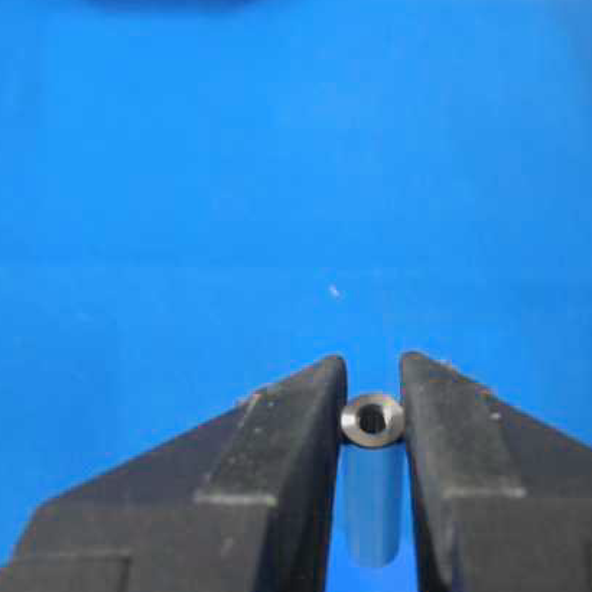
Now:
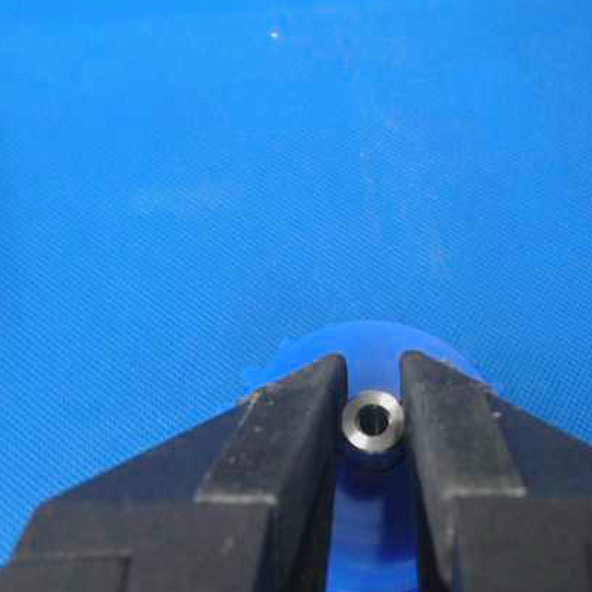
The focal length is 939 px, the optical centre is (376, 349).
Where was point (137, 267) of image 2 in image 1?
hidden
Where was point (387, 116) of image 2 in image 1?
hidden
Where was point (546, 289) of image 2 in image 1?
hidden
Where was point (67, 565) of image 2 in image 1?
on the gripper
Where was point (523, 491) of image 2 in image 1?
on the gripper
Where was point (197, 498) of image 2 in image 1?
on the gripper
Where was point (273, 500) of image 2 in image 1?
on the gripper
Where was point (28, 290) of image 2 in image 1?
hidden
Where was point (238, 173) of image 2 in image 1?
hidden
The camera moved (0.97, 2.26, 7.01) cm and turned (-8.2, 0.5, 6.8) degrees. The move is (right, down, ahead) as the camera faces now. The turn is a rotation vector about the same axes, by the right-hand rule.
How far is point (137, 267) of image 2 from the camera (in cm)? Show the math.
In image 1: hidden, so can't triangulate
Depth ~ 23.1 cm
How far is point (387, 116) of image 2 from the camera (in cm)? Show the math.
In image 1: hidden, so can't triangulate
Depth ~ 25.9 cm
